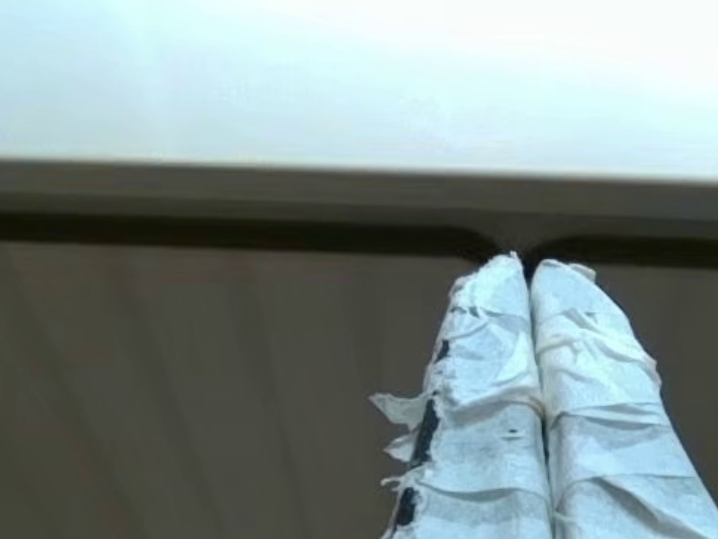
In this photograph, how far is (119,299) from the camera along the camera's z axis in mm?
341

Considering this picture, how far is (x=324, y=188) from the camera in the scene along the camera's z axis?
311 mm

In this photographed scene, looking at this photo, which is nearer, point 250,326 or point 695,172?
point 695,172

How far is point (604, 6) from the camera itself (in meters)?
0.375

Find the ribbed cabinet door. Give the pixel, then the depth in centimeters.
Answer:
[15,477], 43.8 centimeters

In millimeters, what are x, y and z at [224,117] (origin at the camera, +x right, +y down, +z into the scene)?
(-45, -52, 339)

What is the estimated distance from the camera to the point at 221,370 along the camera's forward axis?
36.4 cm

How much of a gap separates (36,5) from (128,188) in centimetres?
12.5

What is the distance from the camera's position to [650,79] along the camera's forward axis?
1.119ft

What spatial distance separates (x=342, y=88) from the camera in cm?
34.8

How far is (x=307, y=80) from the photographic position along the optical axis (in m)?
0.352

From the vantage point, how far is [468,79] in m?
0.347

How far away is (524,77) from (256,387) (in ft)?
0.499

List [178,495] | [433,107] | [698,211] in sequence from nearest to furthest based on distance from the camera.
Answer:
[698,211] < [433,107] < [178,495]

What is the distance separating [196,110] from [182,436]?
0.444ft

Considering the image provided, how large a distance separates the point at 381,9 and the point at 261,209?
0.113 meters

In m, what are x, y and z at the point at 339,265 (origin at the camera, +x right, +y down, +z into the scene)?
(-0.006, -0.001, 0.318)

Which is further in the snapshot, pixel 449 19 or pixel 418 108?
pixel 449 19
